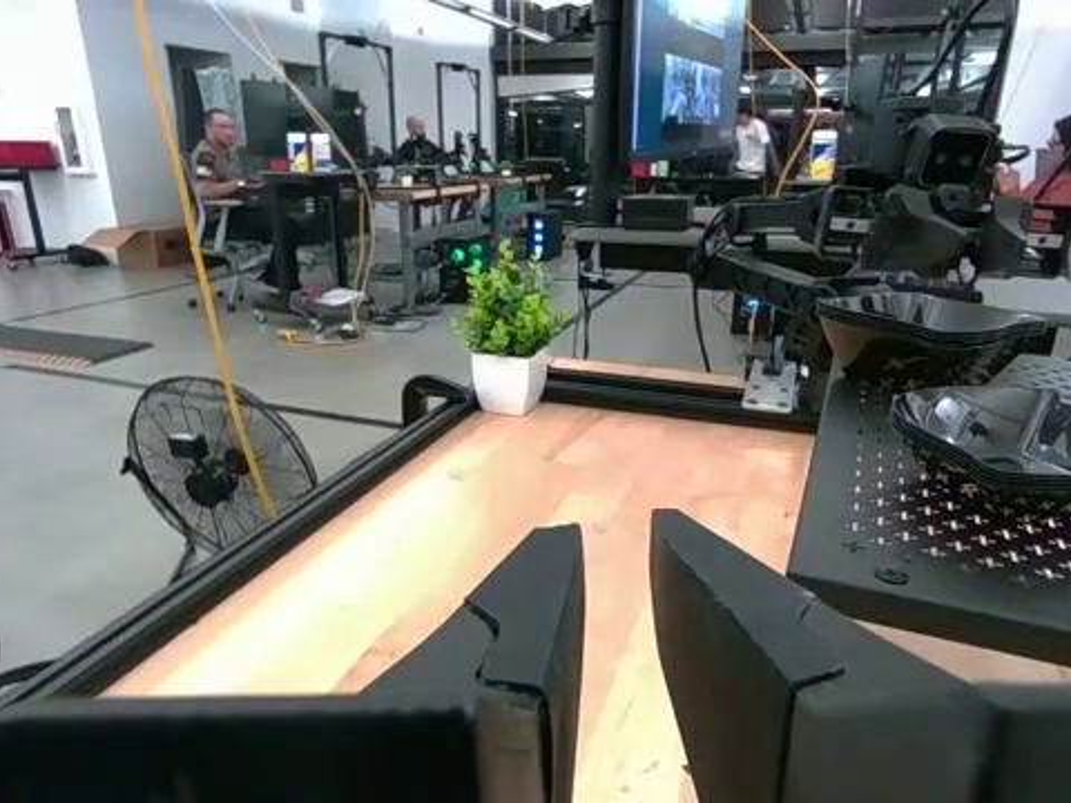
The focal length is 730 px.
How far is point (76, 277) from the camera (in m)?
5.79
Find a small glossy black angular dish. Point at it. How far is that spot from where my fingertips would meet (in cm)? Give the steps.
Where the fingertips would meet: pixel (608, 535), depth ≈ 11.0 cm
Small glossy black angular dish: pixel (909, 337), depth ≈ 37.2 cm
Forward = object depth − fingertip depth = 37.2 − 11.0 = 26.2 cm
Right of the fingertips ≈ 18.0 cm
Down from the fingertips ≈ -5.6 cm
Total distance = √(forward² + right² + down²) = √(26.2² + 18.0² + (-5.6)²) = 32.3 cm
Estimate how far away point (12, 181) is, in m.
5.98
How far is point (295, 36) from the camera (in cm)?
528.3
